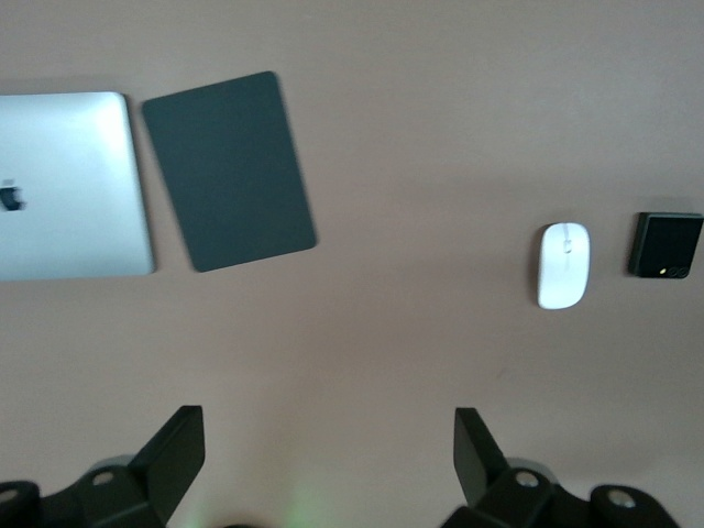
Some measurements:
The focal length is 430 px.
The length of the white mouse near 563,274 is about 0.11 m.
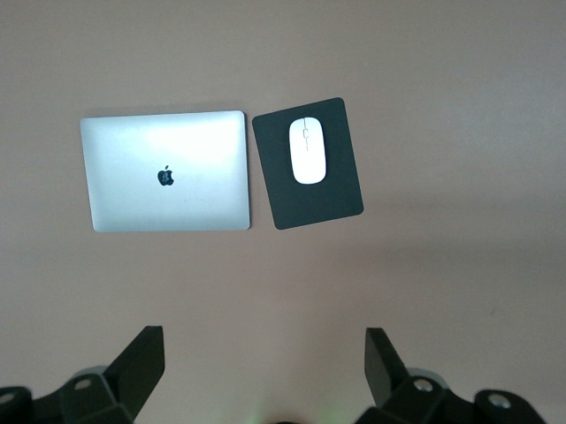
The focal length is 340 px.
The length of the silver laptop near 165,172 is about 0.30 m.
